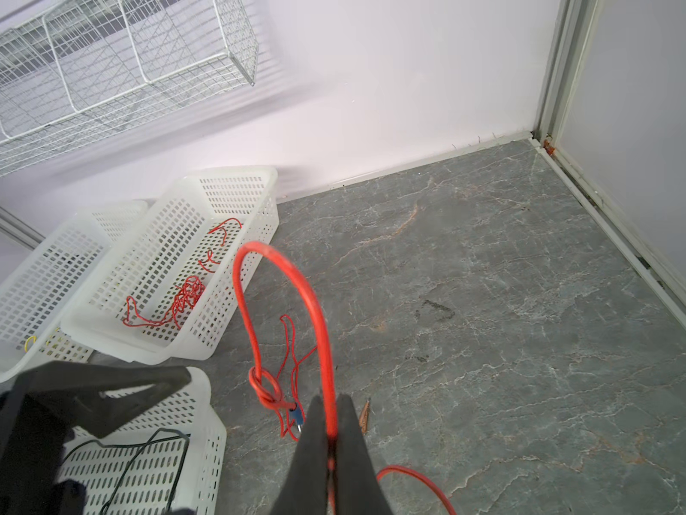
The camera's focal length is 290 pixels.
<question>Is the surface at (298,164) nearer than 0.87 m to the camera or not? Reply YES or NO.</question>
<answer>YES</answer>
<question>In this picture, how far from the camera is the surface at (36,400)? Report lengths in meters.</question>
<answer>approx. 0.159 m</answer>
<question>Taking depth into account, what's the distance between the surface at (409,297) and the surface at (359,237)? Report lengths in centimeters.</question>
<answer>approx. 14.0 cm</answer>
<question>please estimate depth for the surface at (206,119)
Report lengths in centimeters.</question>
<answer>approx. 52.9 cm</answer>
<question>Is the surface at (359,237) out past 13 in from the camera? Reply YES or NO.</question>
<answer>YES</answer>
